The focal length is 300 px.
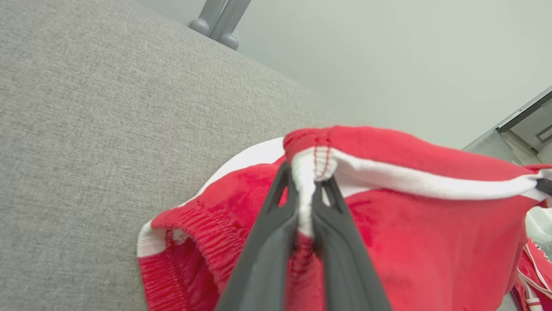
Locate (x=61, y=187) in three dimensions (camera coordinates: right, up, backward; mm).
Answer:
(-103, -15, -147)

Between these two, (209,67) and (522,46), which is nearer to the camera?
(209,67)

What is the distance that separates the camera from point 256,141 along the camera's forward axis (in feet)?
0.815

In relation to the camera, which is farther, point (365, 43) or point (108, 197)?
point (365, 43)

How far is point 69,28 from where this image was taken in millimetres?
215

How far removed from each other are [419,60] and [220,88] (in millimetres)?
676

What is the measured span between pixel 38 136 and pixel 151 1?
0.518 m

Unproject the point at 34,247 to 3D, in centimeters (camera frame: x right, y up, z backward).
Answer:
(-10.1, -3.8, -12.8)

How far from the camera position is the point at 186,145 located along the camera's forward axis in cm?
20.4

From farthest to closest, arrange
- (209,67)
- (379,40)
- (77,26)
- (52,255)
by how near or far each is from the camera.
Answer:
1. (379,40)
2. (209,67)
3. (77,26)
4. (52,255)

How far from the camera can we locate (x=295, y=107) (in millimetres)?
330

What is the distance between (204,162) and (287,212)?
0.133 m

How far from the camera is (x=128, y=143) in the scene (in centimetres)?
18.2

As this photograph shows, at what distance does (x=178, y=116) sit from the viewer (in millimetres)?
218

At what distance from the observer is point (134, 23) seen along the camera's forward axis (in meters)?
0.265

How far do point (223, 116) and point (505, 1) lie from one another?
0.794 m

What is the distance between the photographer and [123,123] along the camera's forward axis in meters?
0.188
